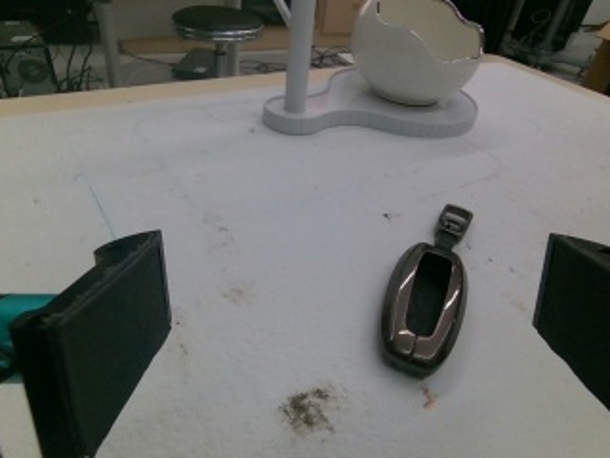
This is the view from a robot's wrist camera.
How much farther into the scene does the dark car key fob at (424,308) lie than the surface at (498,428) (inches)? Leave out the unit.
1.3
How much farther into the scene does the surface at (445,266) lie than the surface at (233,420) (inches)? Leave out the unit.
2.7
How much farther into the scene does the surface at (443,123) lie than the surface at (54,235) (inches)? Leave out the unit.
6.6
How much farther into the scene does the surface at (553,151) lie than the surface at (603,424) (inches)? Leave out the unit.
9.3
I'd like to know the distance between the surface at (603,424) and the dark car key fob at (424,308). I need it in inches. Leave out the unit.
3.7
